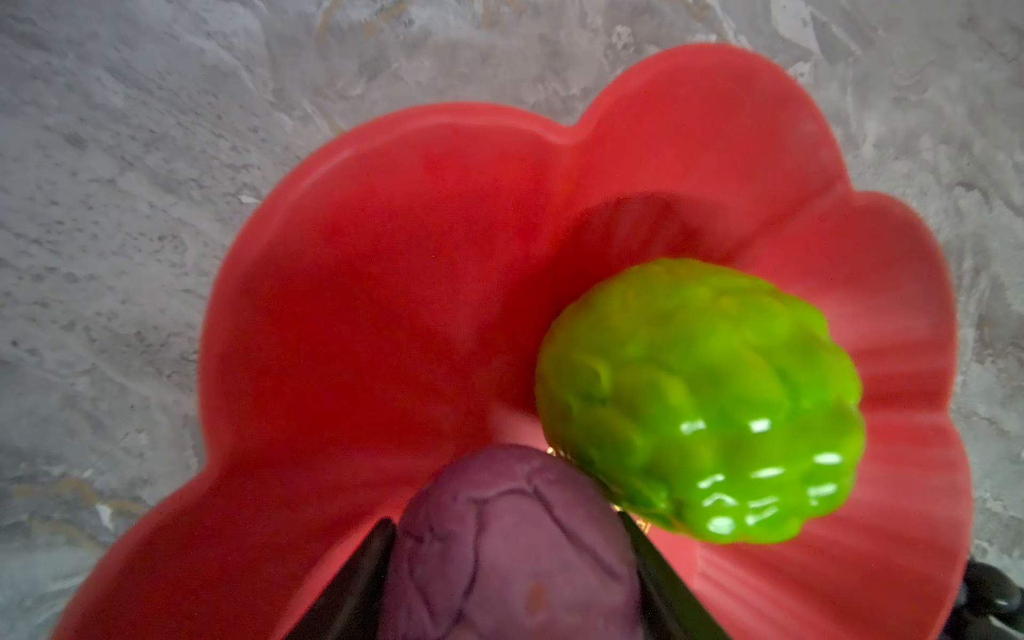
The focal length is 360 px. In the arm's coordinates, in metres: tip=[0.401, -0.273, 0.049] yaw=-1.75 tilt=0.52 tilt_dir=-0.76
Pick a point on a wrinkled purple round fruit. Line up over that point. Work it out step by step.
Wrinkled purple round fruit: pixel (513, 561)
Where the gripper would land: (468, 479)
Error right in the picture: about -0.005 m, ignoring height (the point only appears right of the landing spot because of the viewpoint)
Error up in the picture: about 0.012 m, ignoring height (the point only appears below the landing spot because of the viewpoint)
Picture right, in the arm's axes = (cos(yaw), sin(yaw)) = (cos(-1.75), sin(-1.75)) = (-0.178, -0.984)
Picture up, in the arm's axes = (-sin(yaw), cos(yaw)) = (0.984, -0.178)
Move = error right * picture right + error up * picture up = -0.005 * (-0.178, -0.984) + 0.012 * (0.984, -0.178) = (0.013, 0.003) m
New position = tip + move = (0.401, -0.273) + (0.013, 0.003) = (0.414, -0.270) m
Length of the move = sqrt(0.013^2 + 0.003^2) = 0.013 m
Lined up before the move (within 0.02 m)? 0.013 < 0.02, so yes
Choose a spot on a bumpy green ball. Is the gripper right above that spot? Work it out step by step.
Bumpy green ball: pixel (698, 383)
Where the gripper would land: (468, 479)
Error right in the picture: about 0.032 m
Error up in the picture: about 0.041 m
Picture right, in the arm's axes = (cos(yaw), sin(yaw)) = (cos(-1.75), sin(-1.75)) = (-0.178, -0.984)
Picture up, in the arm's axes = (-sin(yaw), cos(yaw)) = (0.984, -0.178)
Move = error right * picture right + error up * picture up = 0.032 * (-0.178, -0.984) + 0.041 * (0.984, -0.178) = (0.035, -0.039) m
New position = tip + move = (0.401, -0.273) + (0.035, -0.039) = (0.436, -0.312) m
Length of the move = sqrt(0.035^2 + (-0.039)^2) = 0.052 m
Lined up (within 0.02 m)? 0.052 >= 0.02, so no
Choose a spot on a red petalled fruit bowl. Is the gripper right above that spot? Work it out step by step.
Red petalled fruit bowl: pixel (403, 270)
Where the gripper would land: (468, 479)
Error right in the picture: about -0.024 m
Error up in the picture: about 0.064 m
Picture right, in the arm's axes = (cos(yaw), sin(yaw)) = (cos(-1.75), sin(-1.75)) = (-0.178, -0.984)
Picture up, in the arm's axes = (-sin(yaw), cos(yaw)) = (0.984, -0.178)
Move = error right * picture right + error up * picture up = -0.024 * (-0.178, -0.984) + 0.064 * (0.984, -0.178) = (0.067, 0.012) m
New position = tip + move = (0.401, -0.273) + (0.067, 0.012) = (0.468, -0.261) m
Length of the move = sqrt(0.067^2 + 0.012^2) = 0.068 m
Lined up (within 0.02 m)? 0.068 >= 0.02, so no
